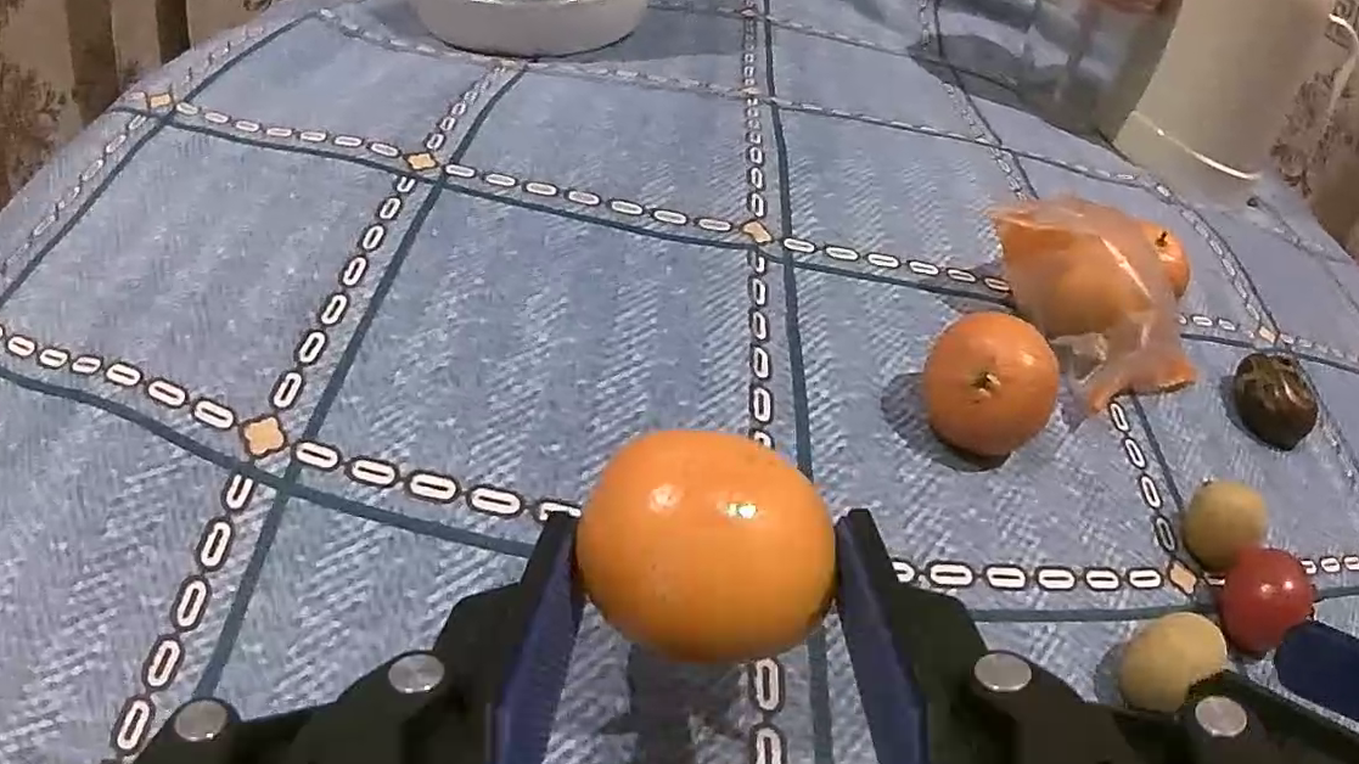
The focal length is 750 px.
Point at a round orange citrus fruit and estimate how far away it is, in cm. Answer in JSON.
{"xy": [700, 537], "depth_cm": 10.2}
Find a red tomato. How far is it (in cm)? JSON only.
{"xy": [1267, 591], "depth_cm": 15.3}
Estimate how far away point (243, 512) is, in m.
0.15
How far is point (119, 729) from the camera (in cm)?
9.9
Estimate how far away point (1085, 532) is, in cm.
19.0
